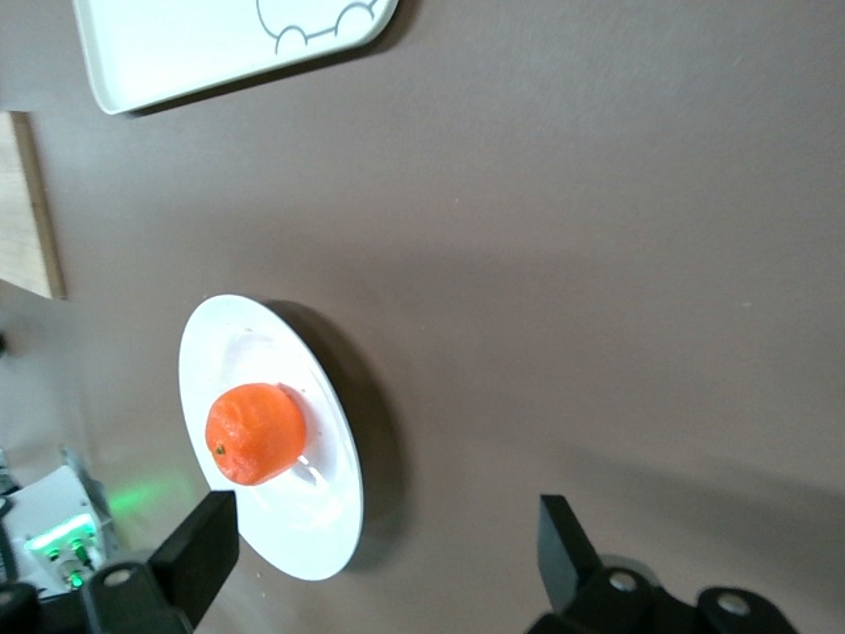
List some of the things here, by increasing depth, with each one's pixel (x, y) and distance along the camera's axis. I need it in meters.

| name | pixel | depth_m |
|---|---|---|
| white plate | [306, 521] | 0.394 |
| white tray | [139, 54] | 0.421 |
| wooden board | [28, 255] | 0.723 |

